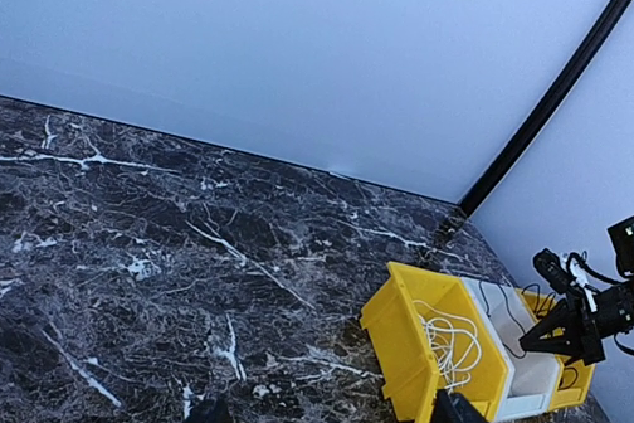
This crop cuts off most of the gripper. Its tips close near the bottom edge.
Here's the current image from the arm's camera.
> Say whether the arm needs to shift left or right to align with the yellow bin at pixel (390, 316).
Right.
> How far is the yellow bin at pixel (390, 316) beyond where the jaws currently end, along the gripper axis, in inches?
11.2 inches.
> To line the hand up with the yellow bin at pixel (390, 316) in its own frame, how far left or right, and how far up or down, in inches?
2.6 inches right, then 8.4 inches down.
